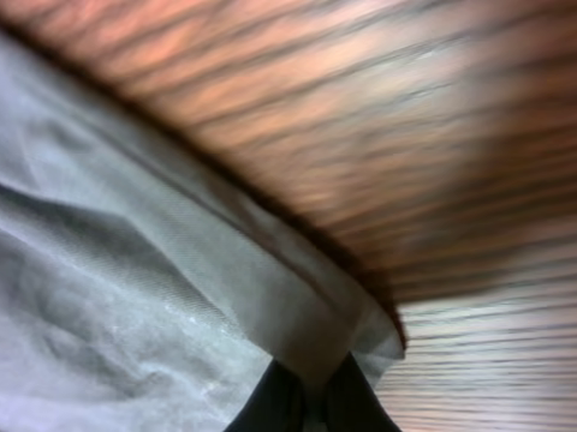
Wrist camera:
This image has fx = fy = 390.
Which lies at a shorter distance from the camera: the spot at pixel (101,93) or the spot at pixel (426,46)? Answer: the spot at pixel (426,46)
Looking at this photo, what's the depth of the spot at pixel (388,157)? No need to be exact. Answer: around 8 cm
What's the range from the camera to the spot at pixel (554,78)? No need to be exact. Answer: around 6 cm
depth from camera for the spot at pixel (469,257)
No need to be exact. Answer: around 8 cm
